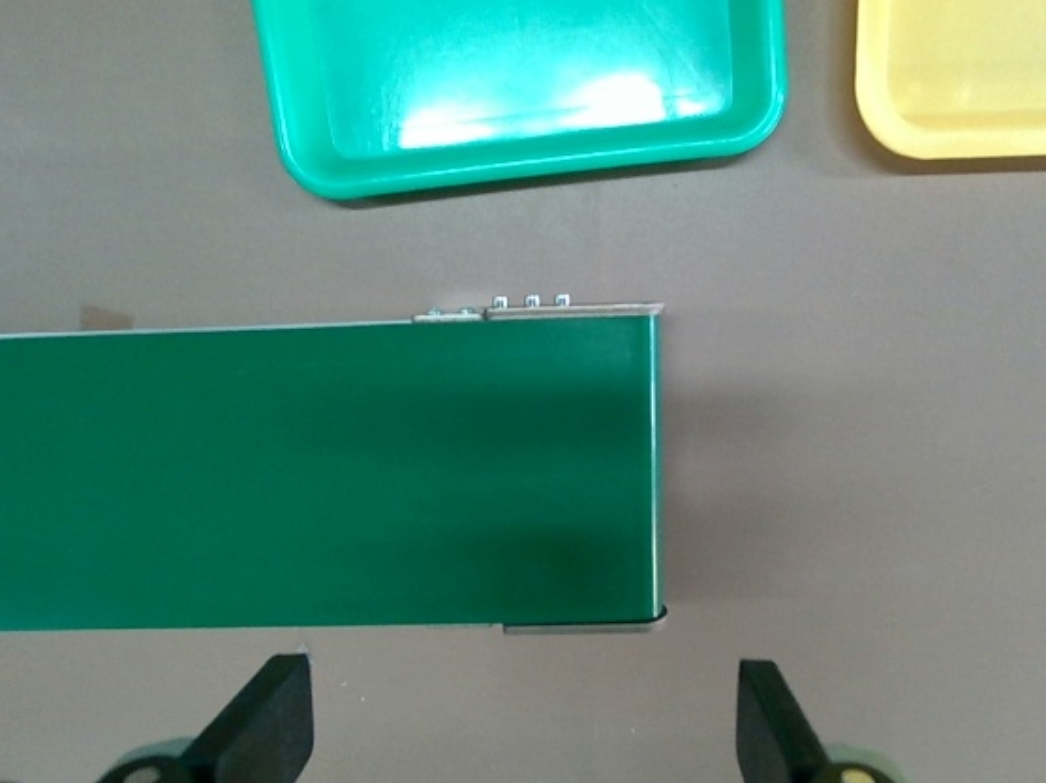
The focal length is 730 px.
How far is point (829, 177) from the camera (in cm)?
38.0
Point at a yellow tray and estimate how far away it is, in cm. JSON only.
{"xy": [990, 59], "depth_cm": 36.4}
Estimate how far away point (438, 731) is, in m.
0.452
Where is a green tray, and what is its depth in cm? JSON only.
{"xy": [421, 74], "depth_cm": 37.4}
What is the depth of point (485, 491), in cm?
34.6
